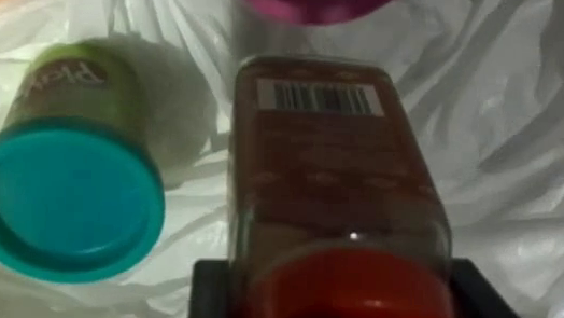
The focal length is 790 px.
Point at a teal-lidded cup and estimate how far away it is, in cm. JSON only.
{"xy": [64, 185], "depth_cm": 20.0}
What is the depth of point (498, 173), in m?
0.21
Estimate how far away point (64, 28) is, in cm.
22.6
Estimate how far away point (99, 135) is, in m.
0.19
